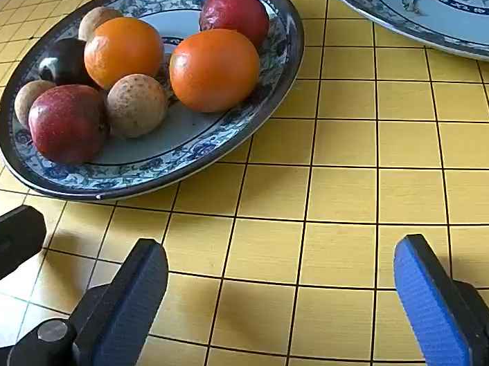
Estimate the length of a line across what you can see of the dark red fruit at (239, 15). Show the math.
True size ≈ 2.9 cm
Edge pixels: (204, 3), (269, 25)
Size in the image = √((269 - 204)² + (25 - 3)²) = 69 px
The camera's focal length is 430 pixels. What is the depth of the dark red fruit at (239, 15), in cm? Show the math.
Depth = focal length × true size / size in the image = 430 × 2.9 / 69 = 18.1 cm
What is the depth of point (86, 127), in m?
0.144
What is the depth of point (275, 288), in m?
0.123
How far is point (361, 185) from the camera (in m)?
0.143
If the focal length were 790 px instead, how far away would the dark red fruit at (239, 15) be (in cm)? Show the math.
Depth = focal length × true size / size in the image = 790 × 2.9 / 69 = 33.2 cm
